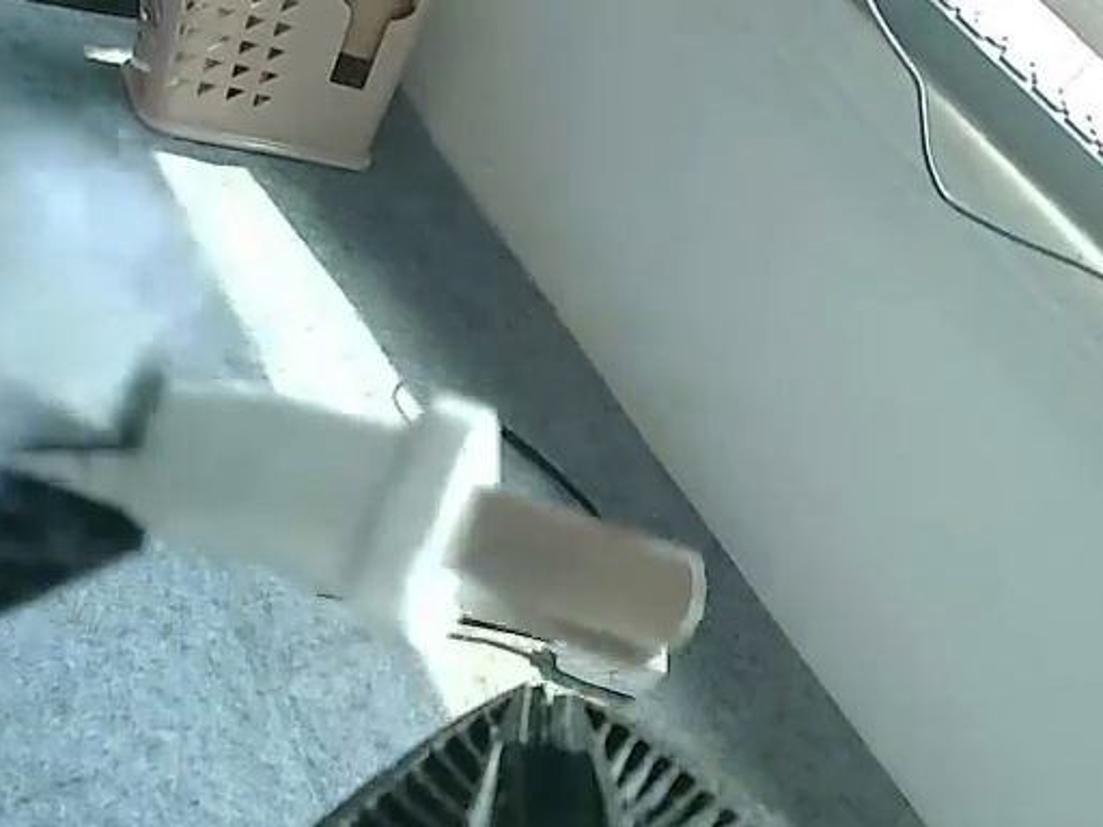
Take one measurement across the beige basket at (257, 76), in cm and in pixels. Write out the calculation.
Actual size ≈ 14.8 cm
Edge pixels: (126, 85), (395, 85)
Size in pixels = 395 − 126 = 269 px
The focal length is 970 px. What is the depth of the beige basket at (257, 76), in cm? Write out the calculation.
Depth = focal length × actual size / size in pixels = 970 × 14.8 / 269 = 53.4 cm
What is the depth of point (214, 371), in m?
0.465
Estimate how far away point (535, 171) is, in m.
0.626
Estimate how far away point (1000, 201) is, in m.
0.419
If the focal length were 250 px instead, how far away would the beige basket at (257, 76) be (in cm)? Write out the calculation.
Depth = focal length × actual size / size in pixels = 250 × 14.8 / 269 = 13.8 cm
